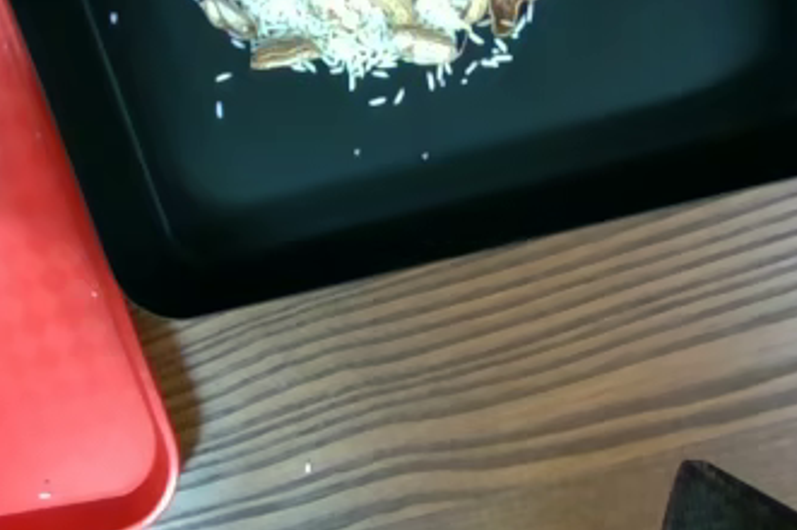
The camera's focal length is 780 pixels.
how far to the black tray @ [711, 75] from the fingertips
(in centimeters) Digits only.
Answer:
25
